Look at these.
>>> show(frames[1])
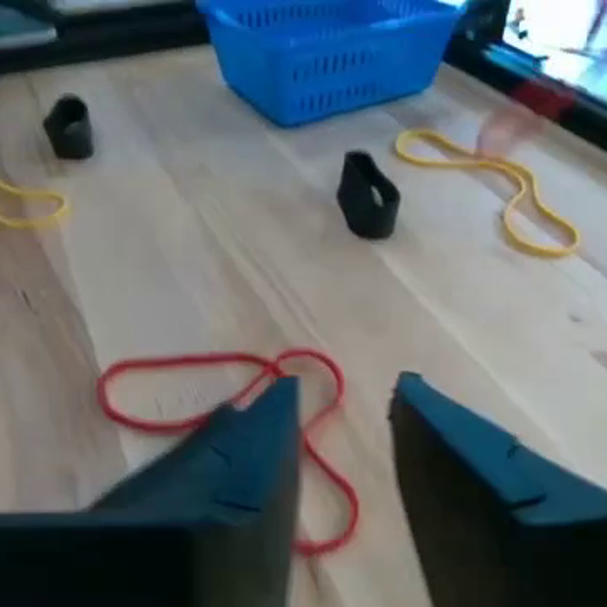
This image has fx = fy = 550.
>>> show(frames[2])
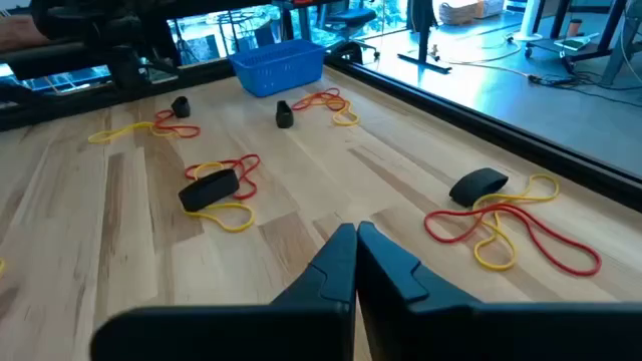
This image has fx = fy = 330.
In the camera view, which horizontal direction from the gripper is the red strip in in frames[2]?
Right.

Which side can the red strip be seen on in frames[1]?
Left.

